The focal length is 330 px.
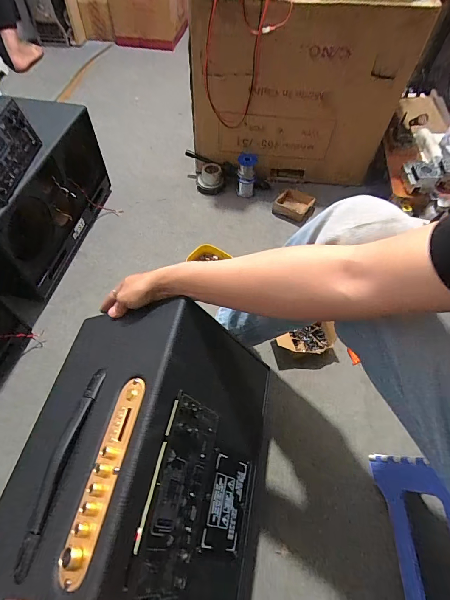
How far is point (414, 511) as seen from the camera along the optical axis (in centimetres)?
57.5

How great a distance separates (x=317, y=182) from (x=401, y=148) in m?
0.280

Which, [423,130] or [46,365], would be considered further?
[423,130]

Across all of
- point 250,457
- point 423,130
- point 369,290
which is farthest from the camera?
point 423,130

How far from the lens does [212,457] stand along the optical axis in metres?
0.471

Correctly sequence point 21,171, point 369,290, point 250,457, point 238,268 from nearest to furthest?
point 369,290
point 238,268
point 250,457
point 21,171

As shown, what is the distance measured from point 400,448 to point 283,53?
1.012 m

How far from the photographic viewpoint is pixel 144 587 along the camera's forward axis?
1.101ft

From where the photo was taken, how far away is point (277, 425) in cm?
74.9

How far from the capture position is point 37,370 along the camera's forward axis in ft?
2.621

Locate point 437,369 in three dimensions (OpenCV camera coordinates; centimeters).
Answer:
(24.3, 8.0, 38.5)

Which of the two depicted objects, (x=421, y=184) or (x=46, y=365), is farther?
(x=421, y=184)

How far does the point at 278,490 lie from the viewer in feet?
2.244

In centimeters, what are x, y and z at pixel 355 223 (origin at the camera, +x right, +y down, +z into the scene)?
(15.5, -9.1, 40.4)

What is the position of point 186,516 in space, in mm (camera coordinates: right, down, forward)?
(-49, 272, 404)

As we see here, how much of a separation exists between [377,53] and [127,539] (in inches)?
46.47

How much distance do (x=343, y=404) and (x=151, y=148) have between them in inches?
45.36

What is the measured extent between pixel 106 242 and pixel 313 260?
2.688 ft

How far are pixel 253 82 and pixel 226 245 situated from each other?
0.456m

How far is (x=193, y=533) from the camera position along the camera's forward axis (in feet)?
1.348

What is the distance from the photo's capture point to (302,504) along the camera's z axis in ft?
2.216

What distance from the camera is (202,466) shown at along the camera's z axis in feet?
1.451

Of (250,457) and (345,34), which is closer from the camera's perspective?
(250,457)
